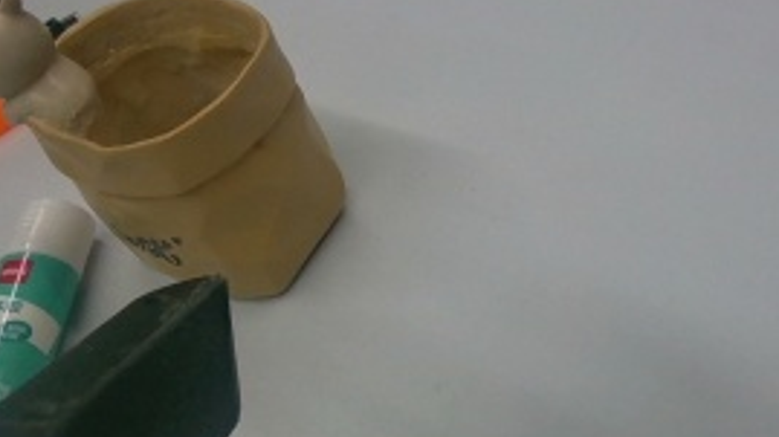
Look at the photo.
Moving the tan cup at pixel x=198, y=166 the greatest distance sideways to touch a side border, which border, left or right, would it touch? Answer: Right
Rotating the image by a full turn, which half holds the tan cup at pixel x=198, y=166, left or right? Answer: Left
